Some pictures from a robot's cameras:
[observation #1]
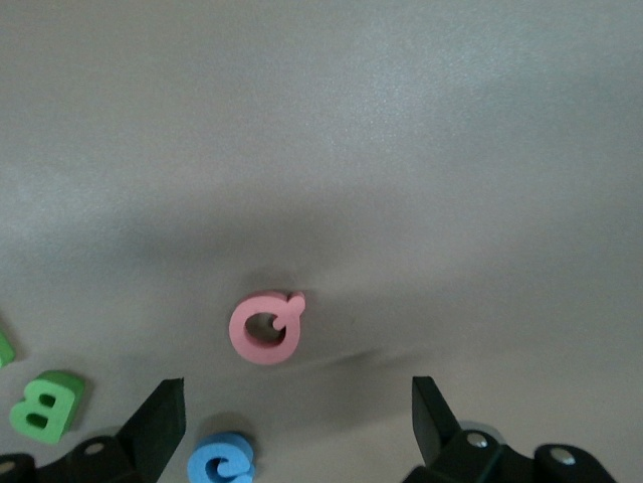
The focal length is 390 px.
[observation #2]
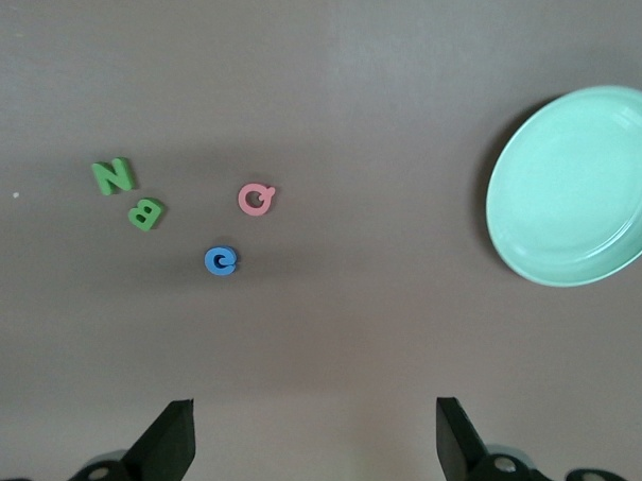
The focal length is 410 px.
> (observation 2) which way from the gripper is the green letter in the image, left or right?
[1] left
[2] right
1
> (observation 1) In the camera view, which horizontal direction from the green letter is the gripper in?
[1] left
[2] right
2
